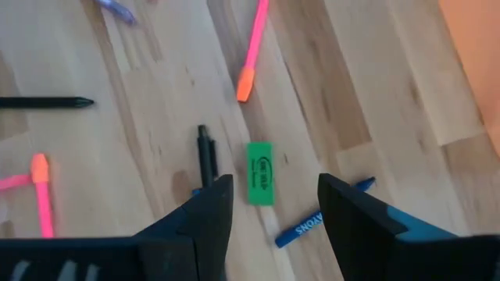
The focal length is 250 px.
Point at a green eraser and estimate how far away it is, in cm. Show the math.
Location: (260, 172)
Edge pixels: (259, 141), (261, 205)
Span in pixels = sqrt((261 - 259)^2 + (205 - 141)^2) = 64 px
Physical span: about 4.9 cm
Distance = focal length * physical span / span in pixels = 250 * 4.9 / 64 = 19.1 cm
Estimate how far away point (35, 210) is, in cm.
21.4
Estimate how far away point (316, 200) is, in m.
0.193
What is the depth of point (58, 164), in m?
0.213
